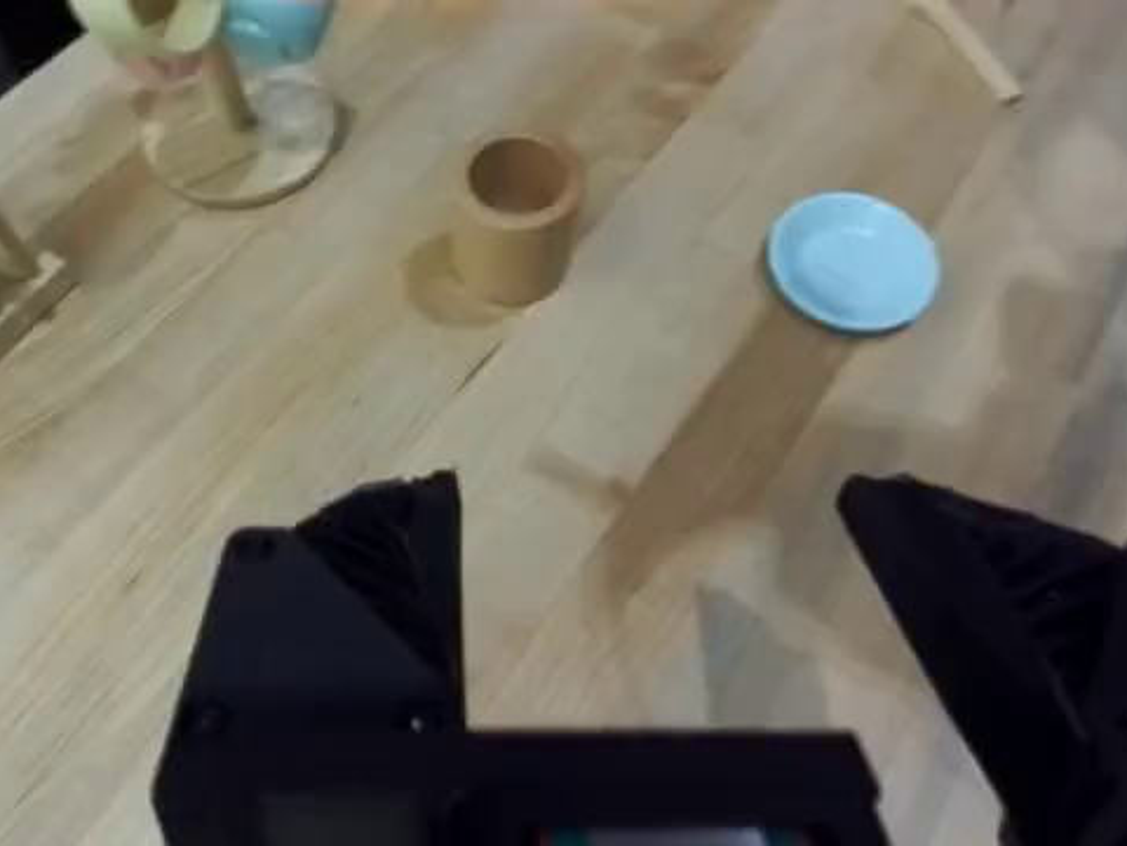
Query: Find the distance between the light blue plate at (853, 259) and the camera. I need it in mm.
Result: 415 millimetres
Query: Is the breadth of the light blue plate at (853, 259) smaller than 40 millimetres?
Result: no
